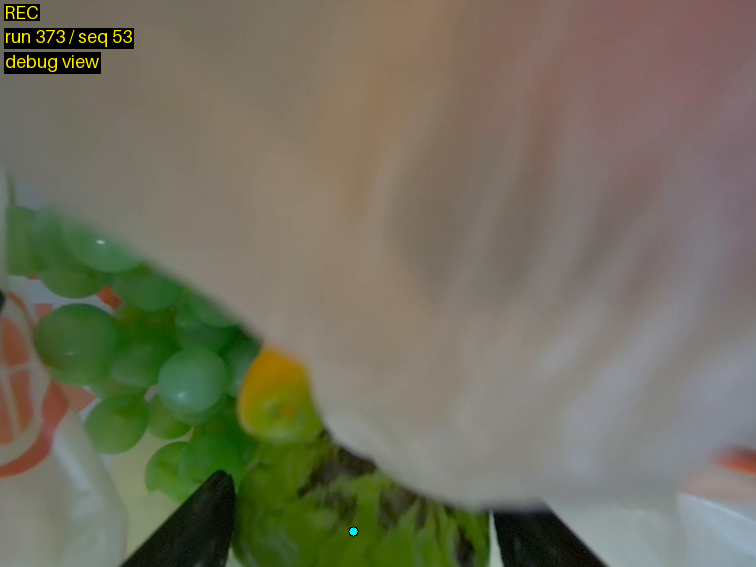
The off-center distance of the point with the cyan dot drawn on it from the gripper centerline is 0.2 cm to the left.
